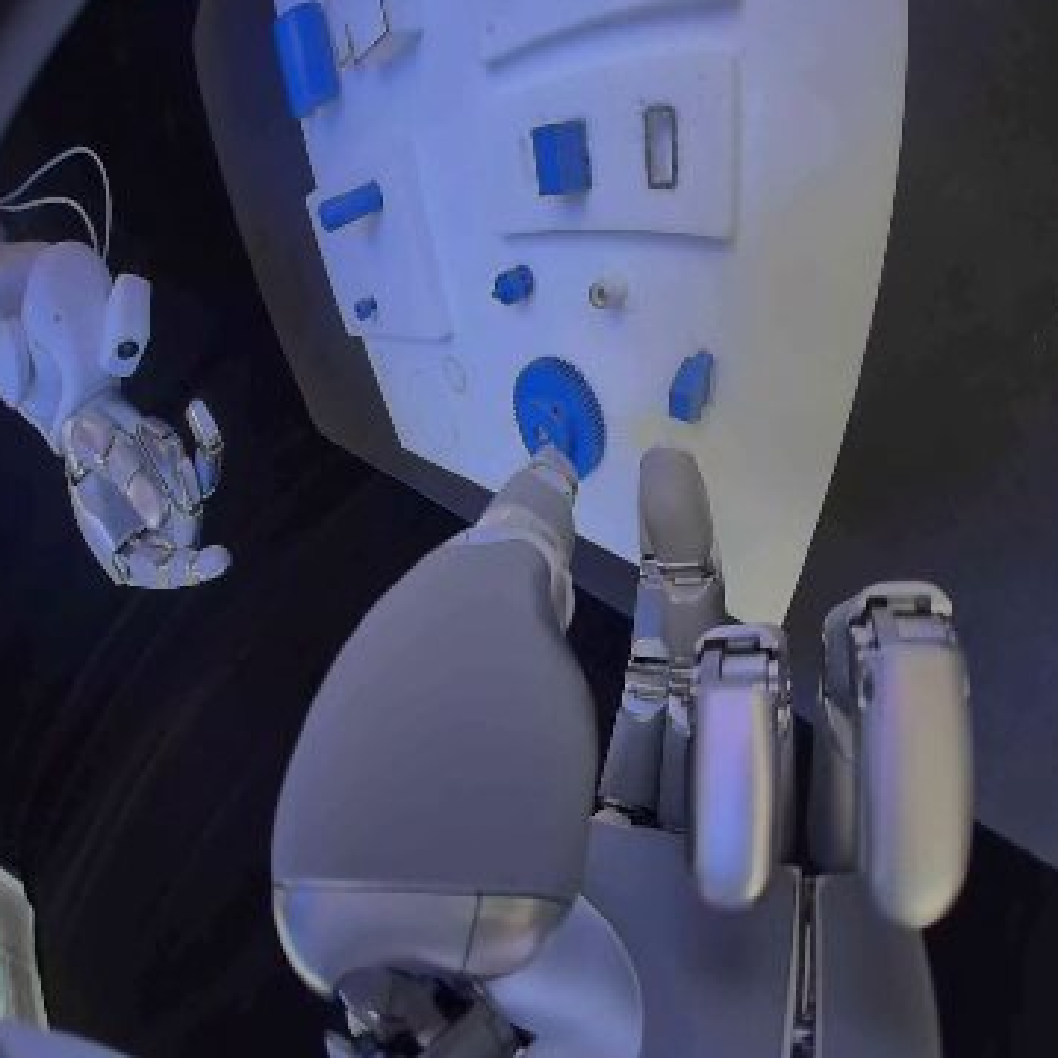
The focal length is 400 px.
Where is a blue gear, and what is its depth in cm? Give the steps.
Position in the image: (558, 411)
Endpoints: (517, 375), (599, 456)
Apparent size = sqrt((599 - 517)^2 + (456 - 375)^2) = 115 px
Actual size ≈ 5.9 cm
Distance from the camera = focal length * actual size / apparent size = 400 * 5.9 / 115 = 20.5 cm
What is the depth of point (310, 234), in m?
0.264
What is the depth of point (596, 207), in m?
0.130
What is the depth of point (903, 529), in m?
0.138
